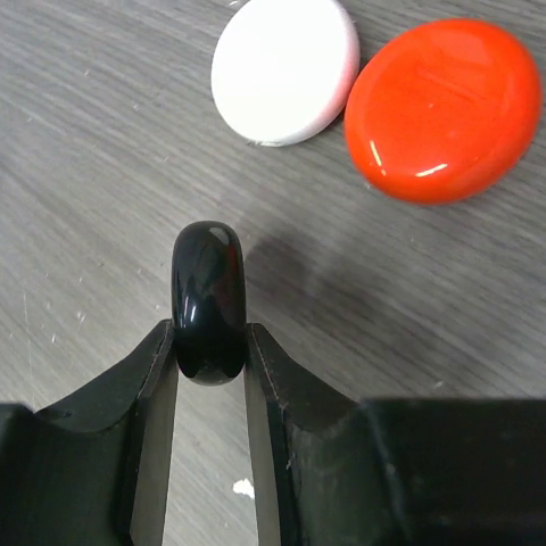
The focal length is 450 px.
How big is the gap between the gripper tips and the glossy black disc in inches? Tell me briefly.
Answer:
1.4 inches.
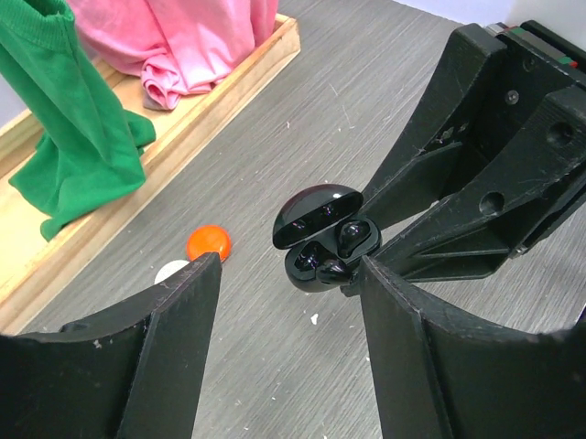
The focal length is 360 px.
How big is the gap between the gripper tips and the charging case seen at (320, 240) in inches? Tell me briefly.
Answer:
1.0 inches.
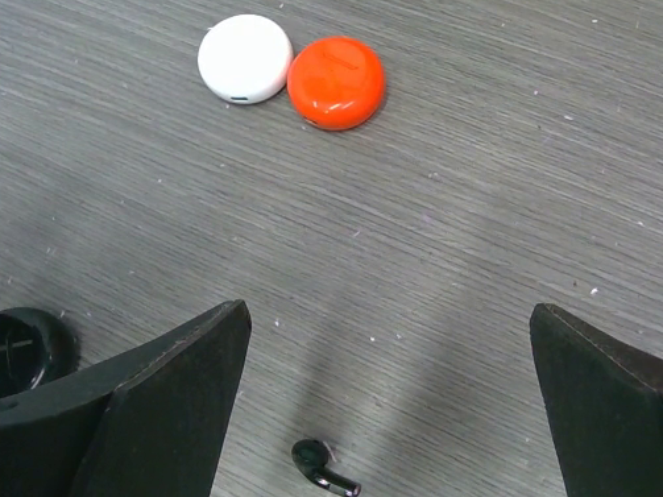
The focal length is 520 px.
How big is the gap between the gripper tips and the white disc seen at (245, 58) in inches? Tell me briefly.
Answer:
7.1 inches.
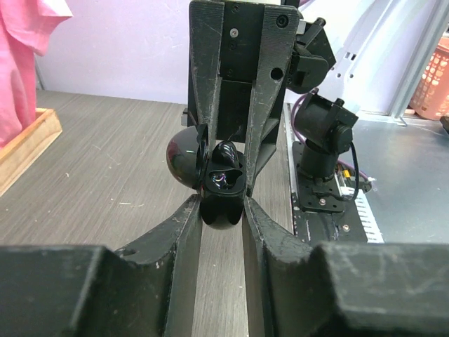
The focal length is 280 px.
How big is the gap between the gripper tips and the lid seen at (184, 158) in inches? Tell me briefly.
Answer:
1.5 inches.
